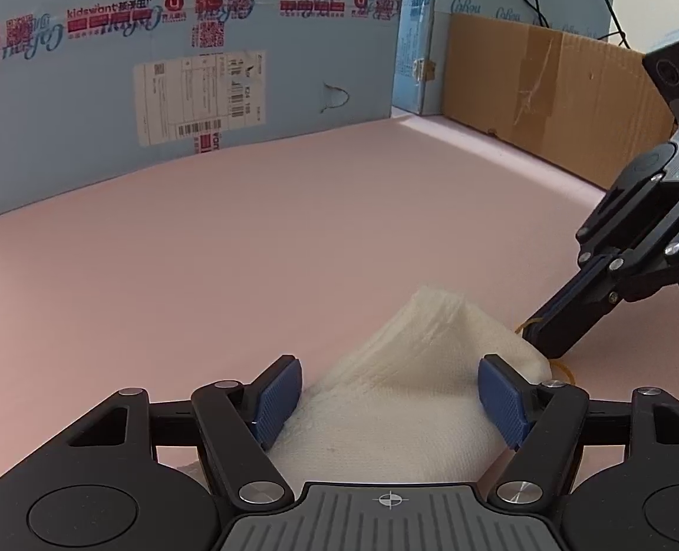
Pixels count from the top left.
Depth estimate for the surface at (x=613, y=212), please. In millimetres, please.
196
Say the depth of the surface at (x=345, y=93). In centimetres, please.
45.9
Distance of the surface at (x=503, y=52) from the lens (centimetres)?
41.7
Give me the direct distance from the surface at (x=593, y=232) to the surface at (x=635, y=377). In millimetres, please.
78
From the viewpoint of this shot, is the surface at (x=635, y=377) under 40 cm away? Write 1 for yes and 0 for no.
1
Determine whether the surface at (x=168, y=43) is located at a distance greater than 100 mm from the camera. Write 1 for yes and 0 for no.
1
